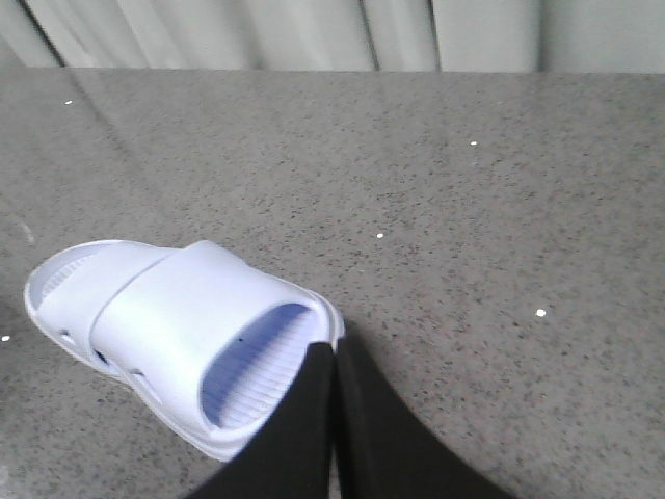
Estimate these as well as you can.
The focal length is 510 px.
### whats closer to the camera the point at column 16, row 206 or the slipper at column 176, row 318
the slipper at column 176, row 318

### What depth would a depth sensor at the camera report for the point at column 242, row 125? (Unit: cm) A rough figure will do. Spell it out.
fifty-seven centimetres

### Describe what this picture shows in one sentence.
A white slipper lies on a speckled brownish-grey surface in front of a pale panelled backdrop, with a dark gripper reaching in from the bottom edge.

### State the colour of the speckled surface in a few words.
Brownish grey

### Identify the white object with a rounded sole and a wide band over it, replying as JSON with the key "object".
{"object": "slipper"}

